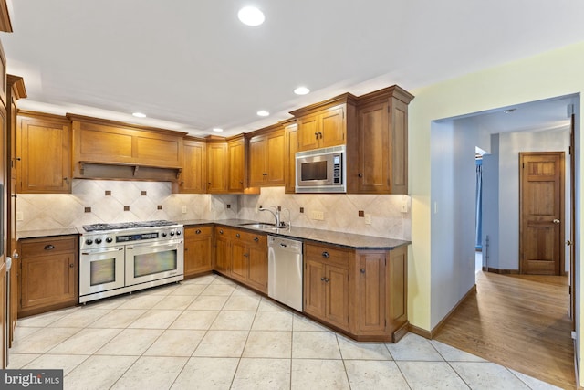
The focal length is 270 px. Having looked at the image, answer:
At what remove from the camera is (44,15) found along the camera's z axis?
165 centimetres

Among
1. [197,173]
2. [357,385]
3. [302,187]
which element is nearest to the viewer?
[357,385]

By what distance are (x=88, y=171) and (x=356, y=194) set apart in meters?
3.67

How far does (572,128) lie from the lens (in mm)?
2420

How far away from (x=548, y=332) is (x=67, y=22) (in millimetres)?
4859

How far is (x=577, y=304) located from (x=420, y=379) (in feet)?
4.31

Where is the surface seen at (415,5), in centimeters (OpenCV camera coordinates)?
(70, -106, 154)

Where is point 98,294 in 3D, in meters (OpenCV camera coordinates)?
(-2.47, 1.27, 3.48)

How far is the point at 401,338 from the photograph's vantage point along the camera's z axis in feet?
8.77

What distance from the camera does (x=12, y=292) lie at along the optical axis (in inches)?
100

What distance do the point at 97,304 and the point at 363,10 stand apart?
423cm

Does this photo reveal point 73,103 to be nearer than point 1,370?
No

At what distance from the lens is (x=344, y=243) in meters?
2.68

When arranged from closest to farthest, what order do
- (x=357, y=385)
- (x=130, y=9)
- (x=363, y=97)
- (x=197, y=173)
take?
(x=130, y=9)
(x=357, y=385)
(x=363, y=97)
(x=197, y=173)

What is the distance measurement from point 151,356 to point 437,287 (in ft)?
9.19

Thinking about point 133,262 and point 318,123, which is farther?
point 133,262

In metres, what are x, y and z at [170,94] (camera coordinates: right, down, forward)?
(-1.29, -1.06, 2.90)

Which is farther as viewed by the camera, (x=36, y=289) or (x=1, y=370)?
(x=36, y=289)

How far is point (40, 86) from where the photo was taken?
2.68 metres

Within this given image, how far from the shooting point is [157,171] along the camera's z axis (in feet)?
14.7

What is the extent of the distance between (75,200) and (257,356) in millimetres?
3415

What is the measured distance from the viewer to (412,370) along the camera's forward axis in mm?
2193

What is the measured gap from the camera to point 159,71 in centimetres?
238
